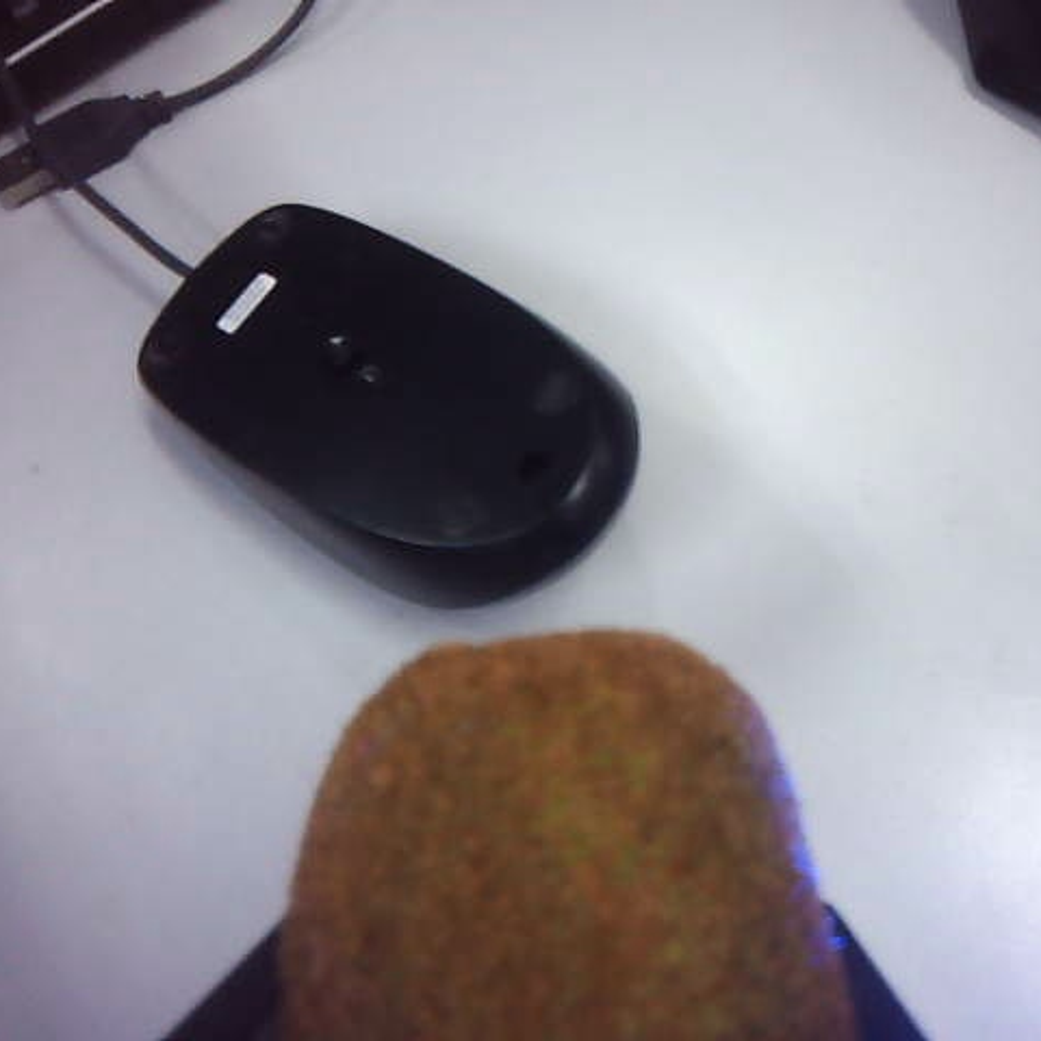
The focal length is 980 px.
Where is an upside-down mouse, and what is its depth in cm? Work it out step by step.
Position in the image: (389, 400)
Opposite edges: (314, 515), (480, 284)
Size in pixels = √((480 − 314)² + (515 − 284)²) = 284 px
Actual size ≈ 5.1 cm
Depth = focal length × actual size ÷ size in pixels = 980 × 5.1 ÷ 284 = 17.6 cm
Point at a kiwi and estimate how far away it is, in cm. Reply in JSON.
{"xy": [571, 849], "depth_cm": 7.3}
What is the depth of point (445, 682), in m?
0.08
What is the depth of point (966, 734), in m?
0.18
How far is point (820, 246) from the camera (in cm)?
22.8
